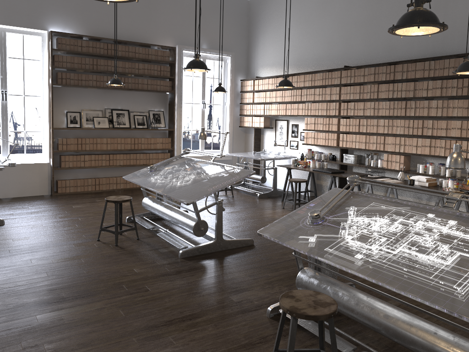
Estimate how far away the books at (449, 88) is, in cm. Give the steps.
Opposite edges: (450, 79), (448, 96)
True span ≈ 23.0 cm
Span in the image = √((450 - 448)² + (96 - 79)²) = 17 px
Focal length ≈ 410 px
Distance from the camera = focal length × true span / span in the image = 410 × 23.0 / 17 = 554.7 cm
